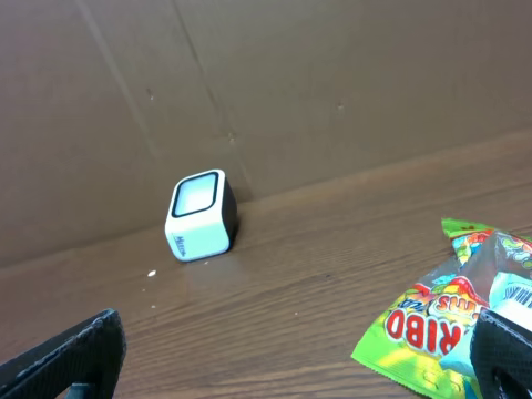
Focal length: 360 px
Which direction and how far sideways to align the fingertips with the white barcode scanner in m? 0.135 meters left
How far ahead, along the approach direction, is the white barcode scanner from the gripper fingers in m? 0.377 meters
